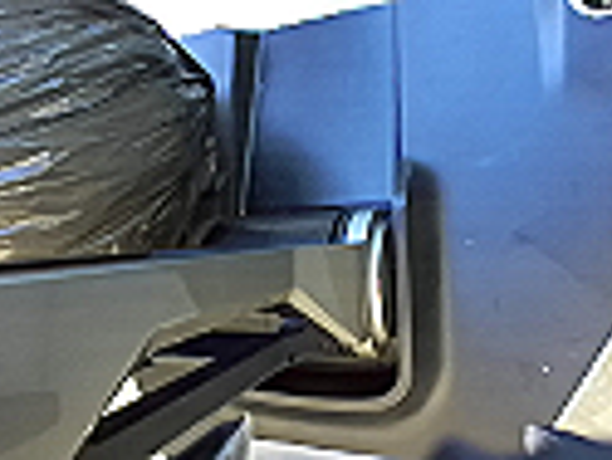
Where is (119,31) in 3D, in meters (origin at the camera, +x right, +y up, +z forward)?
(-0.134, 0.143, 0.325)

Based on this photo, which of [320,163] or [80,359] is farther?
[320,163]

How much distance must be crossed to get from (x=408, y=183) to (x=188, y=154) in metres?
0.19

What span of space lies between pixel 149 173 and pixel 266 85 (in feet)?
0.77

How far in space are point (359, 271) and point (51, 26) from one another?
0.27 meters

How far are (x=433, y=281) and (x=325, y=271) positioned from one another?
0.14m

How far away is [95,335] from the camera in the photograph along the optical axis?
146 millimetres

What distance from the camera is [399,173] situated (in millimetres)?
410

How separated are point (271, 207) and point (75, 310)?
13.92 inches

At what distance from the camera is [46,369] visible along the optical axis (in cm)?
13.4

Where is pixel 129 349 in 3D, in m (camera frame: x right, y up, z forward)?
(-0.060, -0.041, 0.155)

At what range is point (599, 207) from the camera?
1.137 ft

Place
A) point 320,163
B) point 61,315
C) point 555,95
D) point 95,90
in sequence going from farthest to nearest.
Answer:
point 320,163, point 555,95, point 95,90, point 61,315

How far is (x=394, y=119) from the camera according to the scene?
438mm

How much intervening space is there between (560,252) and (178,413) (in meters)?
0.32

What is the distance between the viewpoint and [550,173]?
36.4cm

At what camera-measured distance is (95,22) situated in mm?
318

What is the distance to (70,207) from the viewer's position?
303 millimetres

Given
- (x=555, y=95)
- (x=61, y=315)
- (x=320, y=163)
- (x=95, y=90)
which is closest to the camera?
(x=61, y=315)

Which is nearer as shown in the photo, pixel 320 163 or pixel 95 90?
pixel 95 90

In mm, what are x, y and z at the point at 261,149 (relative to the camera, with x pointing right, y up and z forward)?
(-50, 92, 508)

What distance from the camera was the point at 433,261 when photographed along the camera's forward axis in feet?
1.26
